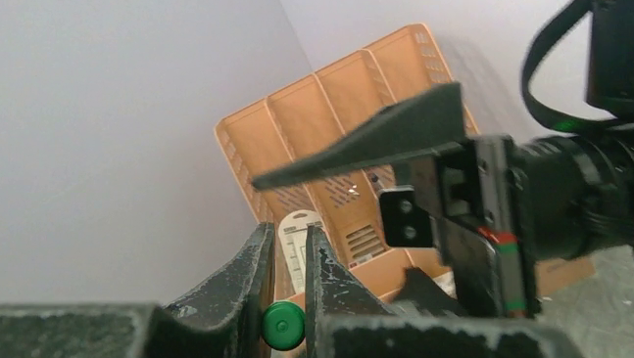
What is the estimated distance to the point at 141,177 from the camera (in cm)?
59.7

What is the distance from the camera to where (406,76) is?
66.3 centimetres

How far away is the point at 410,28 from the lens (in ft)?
2.08

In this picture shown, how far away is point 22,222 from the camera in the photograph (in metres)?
0.49

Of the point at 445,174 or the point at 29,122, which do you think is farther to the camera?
the point at 29,122

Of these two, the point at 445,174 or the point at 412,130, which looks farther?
the point at 445,174

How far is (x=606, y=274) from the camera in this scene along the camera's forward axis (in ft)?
1.38

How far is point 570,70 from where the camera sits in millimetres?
593

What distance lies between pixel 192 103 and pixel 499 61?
0.47 m

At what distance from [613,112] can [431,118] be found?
0.315 feet

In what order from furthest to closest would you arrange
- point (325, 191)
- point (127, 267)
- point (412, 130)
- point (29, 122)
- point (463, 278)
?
point (325, 191) > point (127, 267) > point (29, 122) > point (463, 278) > point (412, 130)

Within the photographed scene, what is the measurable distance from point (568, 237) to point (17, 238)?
1.805ft

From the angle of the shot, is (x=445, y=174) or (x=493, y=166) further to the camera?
(x=445, y=174)

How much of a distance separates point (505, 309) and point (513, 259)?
0.062ft

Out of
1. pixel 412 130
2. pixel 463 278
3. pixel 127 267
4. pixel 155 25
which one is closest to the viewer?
pixel 412 130

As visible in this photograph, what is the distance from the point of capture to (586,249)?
0.598 feet

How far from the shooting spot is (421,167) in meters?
0.22

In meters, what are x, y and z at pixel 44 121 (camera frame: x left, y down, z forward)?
(0.337, -0.071, 0.517)

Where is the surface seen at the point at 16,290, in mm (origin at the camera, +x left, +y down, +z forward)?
(347, 128, 477)

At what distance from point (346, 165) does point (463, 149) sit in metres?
0.06

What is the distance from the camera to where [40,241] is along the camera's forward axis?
0.50 metres

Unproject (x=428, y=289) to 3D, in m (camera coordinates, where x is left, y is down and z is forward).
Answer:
(-0.055, 0.054, 0.208)

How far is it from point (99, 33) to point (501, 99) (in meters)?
0.60
